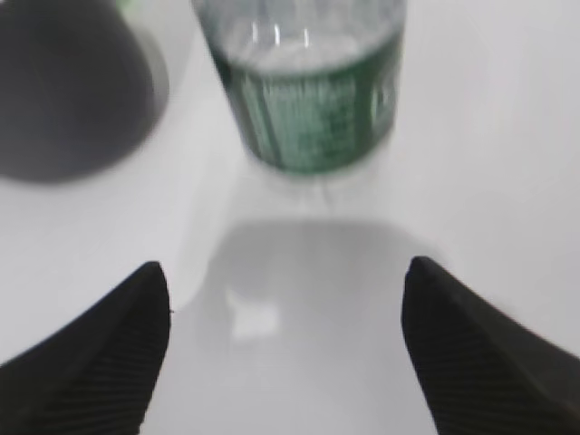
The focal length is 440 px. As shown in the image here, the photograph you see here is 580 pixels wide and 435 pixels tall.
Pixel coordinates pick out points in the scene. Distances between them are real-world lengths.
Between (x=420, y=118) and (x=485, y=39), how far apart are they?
0.152ft

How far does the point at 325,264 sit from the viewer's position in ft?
0.475

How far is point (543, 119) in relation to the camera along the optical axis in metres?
0.157

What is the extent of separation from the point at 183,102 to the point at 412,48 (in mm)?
96

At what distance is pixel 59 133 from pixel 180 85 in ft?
0.174

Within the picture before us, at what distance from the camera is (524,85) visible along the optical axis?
0.165 m

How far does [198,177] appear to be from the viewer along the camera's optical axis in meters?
0.167

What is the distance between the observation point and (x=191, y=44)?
19.9 cm

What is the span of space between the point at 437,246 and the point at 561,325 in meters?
0.040

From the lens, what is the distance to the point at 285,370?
0.133m

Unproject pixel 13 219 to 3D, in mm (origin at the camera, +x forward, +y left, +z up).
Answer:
(170, 106, -7)

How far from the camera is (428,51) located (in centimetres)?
17.9

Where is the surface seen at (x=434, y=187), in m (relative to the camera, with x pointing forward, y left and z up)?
(0.151, -0.048, 0.005)

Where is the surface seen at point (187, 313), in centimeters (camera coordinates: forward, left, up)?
(14.4, 3.4, -3.6)

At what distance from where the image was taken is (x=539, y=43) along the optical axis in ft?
0.566

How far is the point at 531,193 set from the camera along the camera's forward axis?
0.477 feet

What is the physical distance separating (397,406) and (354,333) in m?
0.022

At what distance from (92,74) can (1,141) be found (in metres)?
0.037
